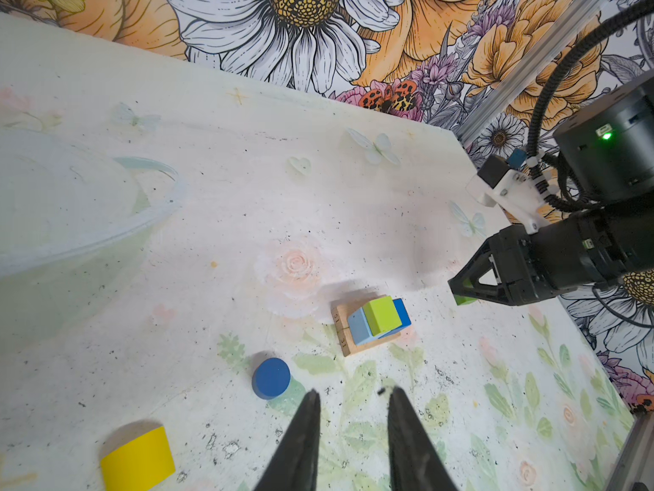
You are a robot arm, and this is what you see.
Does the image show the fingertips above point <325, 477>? Yes.
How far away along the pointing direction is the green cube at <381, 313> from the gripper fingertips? Something like 16.2 cm.
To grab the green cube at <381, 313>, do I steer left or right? Going by the photo, right.
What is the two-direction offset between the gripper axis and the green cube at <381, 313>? It's 2.8 cm right and 9.5 cm down in the gripper's frame.
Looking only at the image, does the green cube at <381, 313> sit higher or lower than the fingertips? In the image, the green cube at <381, 313> appears higher than the fingertips.
